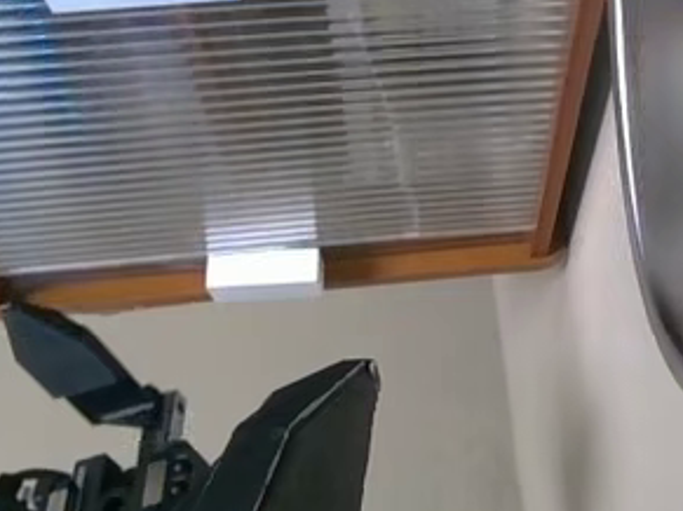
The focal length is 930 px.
Along the camera's viewing axis, pixel (x=346, y=418) is 101 mm out.
From where the picture was taken, pixel (x=69, y=198) is about 425 mm away.
From the look of it, pixel (x=320, y=397) is 96 mm from the camera.
The z-distance from the camera to pixel (x=318, y=19) is 339 mm.
The direct distance between pixel (x=346, y=418) and pixel (x=320, y=397) works out to 7 mm.
Pixel (x=153, y=444) appears at a camera distance of 361 mm.
Pixel (x=444, y=188) and pixel (x=318, y=19) are 121 mm apart.
The range from the camera to pixel (x=172, y=219) is 443 mm.
